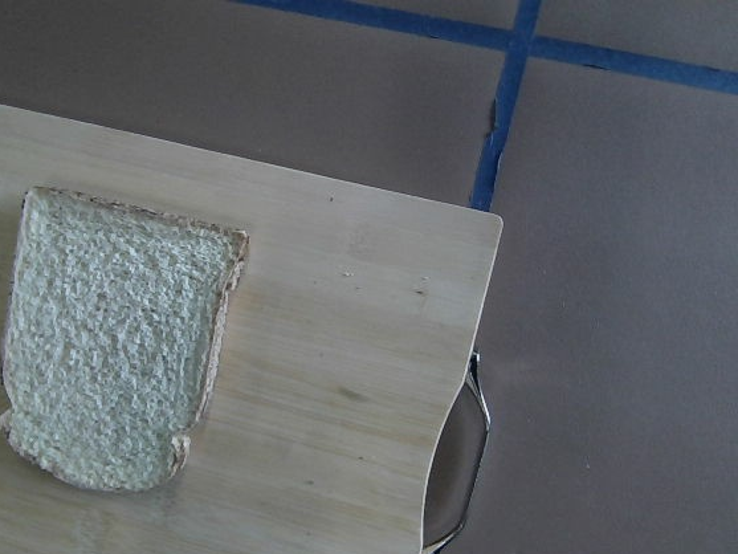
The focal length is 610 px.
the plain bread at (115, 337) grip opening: 10.7 cm
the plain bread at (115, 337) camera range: 30.0 cm
